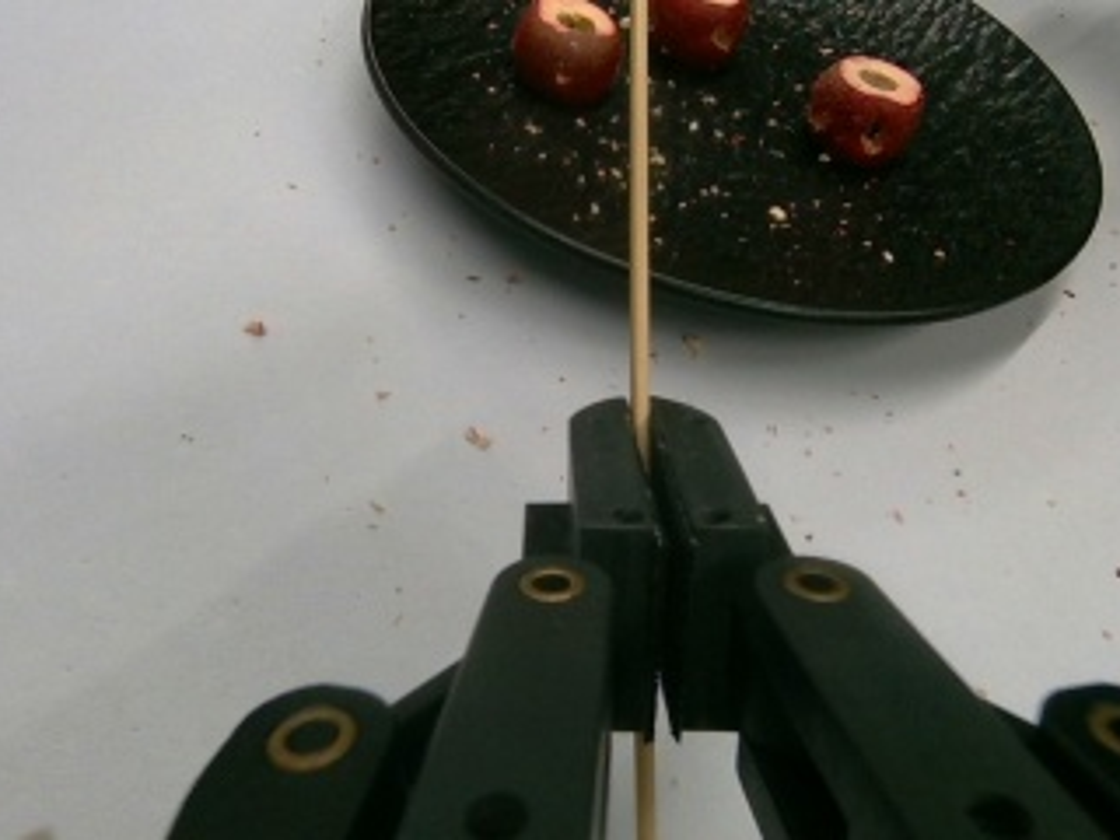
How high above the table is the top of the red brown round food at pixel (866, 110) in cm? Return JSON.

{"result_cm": 2.9}

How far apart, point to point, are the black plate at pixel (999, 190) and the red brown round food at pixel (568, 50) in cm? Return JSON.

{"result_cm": 12.3}

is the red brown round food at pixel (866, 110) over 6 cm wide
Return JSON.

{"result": false}

